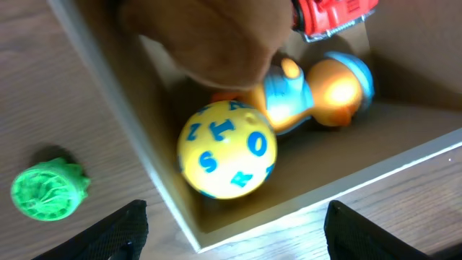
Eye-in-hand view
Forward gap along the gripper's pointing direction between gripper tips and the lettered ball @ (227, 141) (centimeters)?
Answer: 4.9 centimeters.
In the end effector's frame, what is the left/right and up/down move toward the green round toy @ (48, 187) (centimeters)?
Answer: 15.2 centimeters left, then 5.5 centimeters down.
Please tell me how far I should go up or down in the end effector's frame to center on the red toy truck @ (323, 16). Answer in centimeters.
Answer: 7.2 centimeters up.
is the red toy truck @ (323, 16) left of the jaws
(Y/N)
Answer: N.
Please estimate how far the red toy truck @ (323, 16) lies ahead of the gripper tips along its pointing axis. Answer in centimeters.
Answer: 10.0 centimeters.
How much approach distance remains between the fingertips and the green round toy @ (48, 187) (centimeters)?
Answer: 8.1 centimeters.
